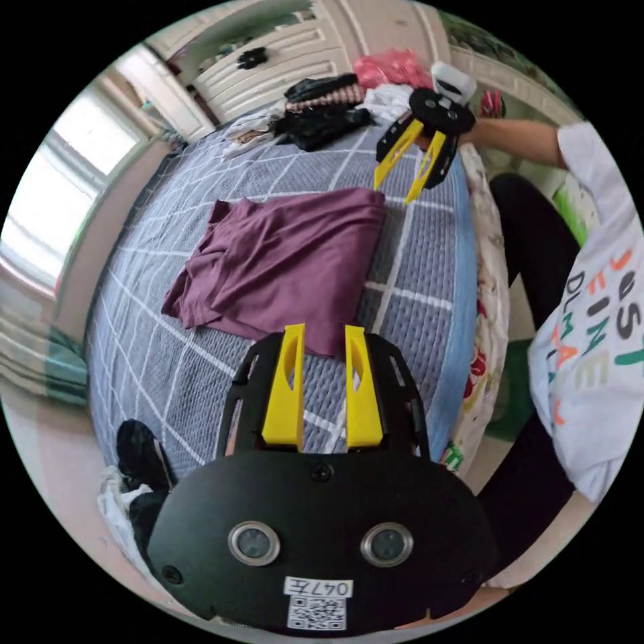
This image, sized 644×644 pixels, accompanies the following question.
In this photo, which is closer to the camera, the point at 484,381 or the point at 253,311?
the point at 484,381

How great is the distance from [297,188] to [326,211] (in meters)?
0.151

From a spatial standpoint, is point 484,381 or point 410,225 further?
point 410,225

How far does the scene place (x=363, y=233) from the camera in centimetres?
25.0

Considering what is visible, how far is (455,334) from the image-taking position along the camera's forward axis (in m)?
0.191

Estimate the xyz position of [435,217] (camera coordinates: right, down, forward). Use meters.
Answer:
(0.176, -0.176, 0.241)

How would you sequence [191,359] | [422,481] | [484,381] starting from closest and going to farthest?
[422,481], [484,381], [191,359]

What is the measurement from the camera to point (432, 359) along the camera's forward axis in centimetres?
19.3

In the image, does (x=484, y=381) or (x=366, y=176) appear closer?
(x=484, y=381)

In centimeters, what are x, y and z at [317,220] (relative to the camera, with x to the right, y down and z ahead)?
(-1.2, -17.2, 27.6)

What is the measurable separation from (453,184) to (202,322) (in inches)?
21.28

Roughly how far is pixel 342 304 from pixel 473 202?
0.324m

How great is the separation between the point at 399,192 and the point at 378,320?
0.250 meters

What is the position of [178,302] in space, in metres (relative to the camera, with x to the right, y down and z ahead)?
(-0.307, -0.051, 0.322)

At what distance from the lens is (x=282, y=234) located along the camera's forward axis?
0.288 metres

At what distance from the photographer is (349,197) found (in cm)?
27.0

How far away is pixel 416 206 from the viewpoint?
25.5cm

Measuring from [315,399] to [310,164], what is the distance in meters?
0.506

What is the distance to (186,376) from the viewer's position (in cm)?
29.0

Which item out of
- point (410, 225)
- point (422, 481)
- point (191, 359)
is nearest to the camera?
point (422, 481)

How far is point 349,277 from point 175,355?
0.369 metres

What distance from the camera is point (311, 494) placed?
0.132 feet

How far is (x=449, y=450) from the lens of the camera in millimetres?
159
